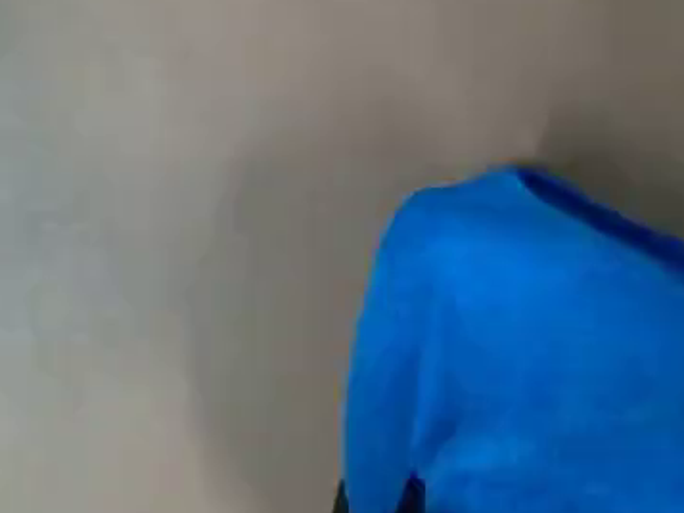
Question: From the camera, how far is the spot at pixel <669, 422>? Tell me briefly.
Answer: The distance between the lens and the spot at pixel <669, 422> is 0.162 meters.

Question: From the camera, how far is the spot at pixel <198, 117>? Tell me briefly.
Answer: The distance between the lens and the spot at pixel <198, 117> is 0.201 meters.

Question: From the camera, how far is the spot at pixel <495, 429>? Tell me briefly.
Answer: The distance between the lens and the spot at pixel <495, 429> is 0.159 meters.

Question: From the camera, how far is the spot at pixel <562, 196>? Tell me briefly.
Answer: The distance between the lens and the spot at pixel <562, 196> is 0.182 meters.

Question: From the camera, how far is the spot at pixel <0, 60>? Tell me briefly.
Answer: The distance between the lens and the spot at pixel <0, 60> is 0.203 meters.

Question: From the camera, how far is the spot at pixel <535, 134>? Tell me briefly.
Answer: The distance between the lens and the spot at pixel <535, 134> is 0.193 meters.

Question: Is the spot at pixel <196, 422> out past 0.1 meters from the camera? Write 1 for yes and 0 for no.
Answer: 1

